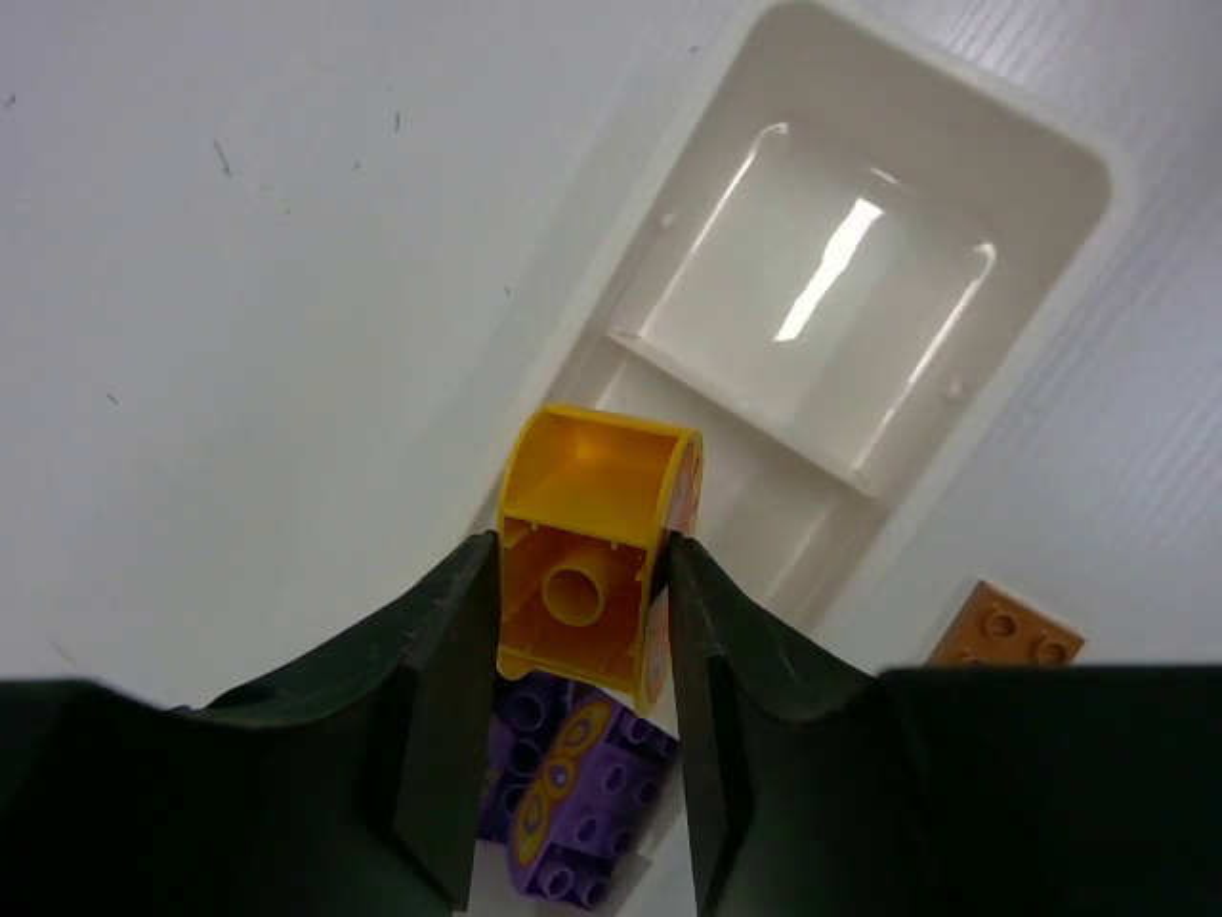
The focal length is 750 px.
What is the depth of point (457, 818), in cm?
10.2
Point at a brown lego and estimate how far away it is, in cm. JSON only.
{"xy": [995, 631], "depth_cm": 22.3}
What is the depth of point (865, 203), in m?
0.219
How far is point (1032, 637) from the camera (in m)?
0.221
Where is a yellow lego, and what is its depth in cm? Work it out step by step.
Pixel: (596, 491)
Opposite edges: (566, 676), (615, 415)
Span in pixels = √((615 − 566)² + (676 − 415)²) = 266 px
Actual span ≈ 5.4 cm
Distance = focal length × actual span ÷ span in pixels = 750 × 5.4 ÷ 266 = 15.2 cm
